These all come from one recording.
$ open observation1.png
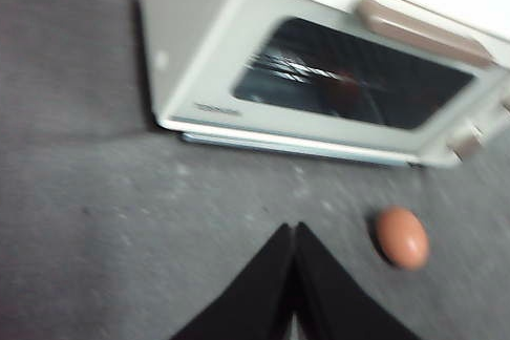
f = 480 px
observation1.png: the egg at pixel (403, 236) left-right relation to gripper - Right.
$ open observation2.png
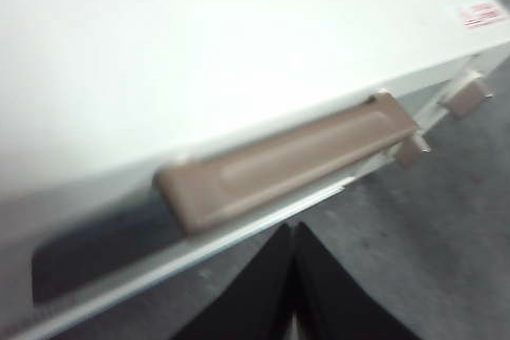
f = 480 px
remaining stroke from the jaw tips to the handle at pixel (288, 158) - 79 mm.
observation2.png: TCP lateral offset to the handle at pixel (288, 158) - 4 mm to the left.
